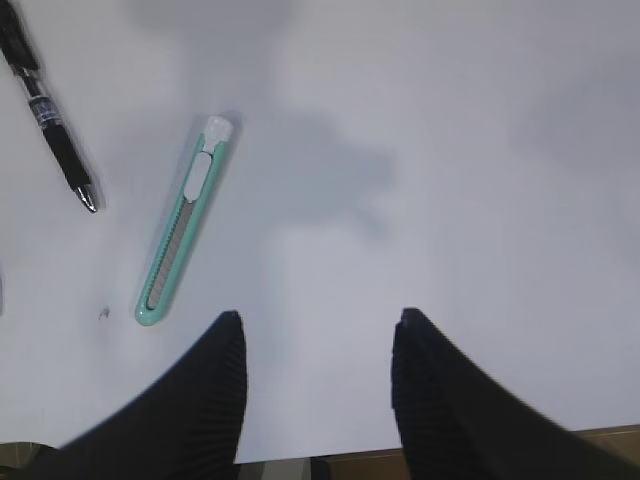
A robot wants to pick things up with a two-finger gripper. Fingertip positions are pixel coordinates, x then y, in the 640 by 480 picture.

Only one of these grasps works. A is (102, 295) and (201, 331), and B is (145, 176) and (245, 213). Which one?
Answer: B

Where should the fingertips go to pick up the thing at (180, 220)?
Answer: [[154, 210], [216, 234]]

